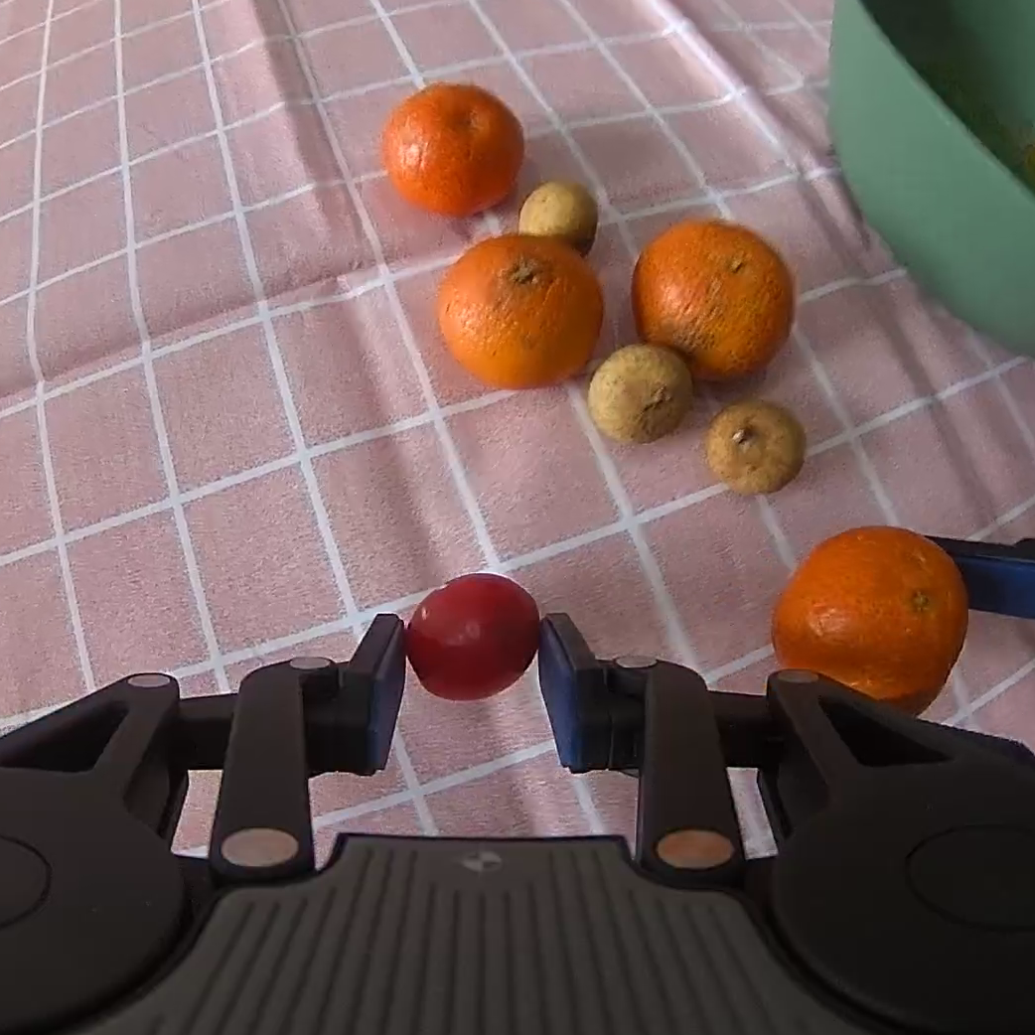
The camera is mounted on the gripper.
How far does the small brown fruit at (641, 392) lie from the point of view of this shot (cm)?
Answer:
It's 18.3 centimeters away.
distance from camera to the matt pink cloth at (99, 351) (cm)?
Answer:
Around 20.7 centimeters.
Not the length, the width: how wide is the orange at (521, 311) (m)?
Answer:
0.044 meters wide.
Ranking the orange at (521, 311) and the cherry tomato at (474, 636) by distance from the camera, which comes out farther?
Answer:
The orange lies farther out.
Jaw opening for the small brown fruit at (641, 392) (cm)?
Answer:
I'd put it at 2.9 centimeters.
